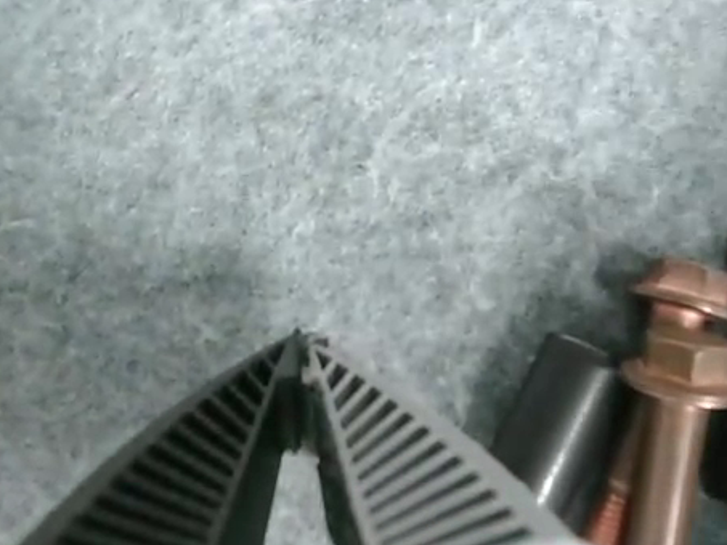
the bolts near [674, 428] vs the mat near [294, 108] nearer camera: bolts
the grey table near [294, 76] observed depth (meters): 0.161
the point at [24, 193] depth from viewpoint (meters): 0.159
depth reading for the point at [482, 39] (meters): 0.160
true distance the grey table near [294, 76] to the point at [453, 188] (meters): 0.044
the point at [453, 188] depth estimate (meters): 0.156
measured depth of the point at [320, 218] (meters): 0.156
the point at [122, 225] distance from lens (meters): 0.157
